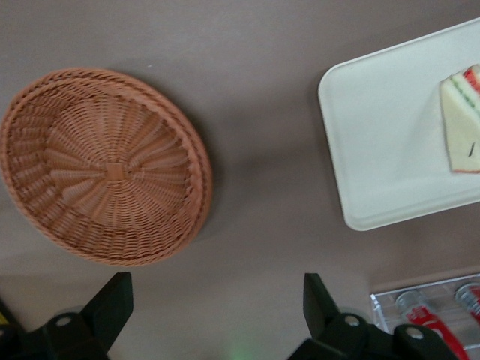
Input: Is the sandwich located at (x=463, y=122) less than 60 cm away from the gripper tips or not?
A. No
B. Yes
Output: B.
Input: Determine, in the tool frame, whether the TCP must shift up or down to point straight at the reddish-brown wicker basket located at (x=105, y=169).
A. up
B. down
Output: A.
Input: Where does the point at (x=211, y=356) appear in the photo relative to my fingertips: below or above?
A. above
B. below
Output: B.
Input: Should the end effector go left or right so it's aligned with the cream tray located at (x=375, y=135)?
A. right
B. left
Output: A.
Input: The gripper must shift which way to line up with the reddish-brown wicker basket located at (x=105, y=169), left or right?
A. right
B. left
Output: B.
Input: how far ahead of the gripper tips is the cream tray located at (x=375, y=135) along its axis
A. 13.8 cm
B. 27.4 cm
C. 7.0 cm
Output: B.
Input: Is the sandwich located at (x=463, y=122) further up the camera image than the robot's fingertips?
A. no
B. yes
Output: B.
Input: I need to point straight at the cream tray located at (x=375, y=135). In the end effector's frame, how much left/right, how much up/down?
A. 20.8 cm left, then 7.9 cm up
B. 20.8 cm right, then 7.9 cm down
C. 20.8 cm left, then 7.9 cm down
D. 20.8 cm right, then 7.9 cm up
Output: D.
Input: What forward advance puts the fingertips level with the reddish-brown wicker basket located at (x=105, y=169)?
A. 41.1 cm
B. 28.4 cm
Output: B.
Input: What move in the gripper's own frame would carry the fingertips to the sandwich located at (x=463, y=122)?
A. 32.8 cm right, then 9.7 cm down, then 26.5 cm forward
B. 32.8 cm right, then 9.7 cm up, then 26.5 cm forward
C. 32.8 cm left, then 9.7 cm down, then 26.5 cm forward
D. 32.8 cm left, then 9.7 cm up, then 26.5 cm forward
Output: B.
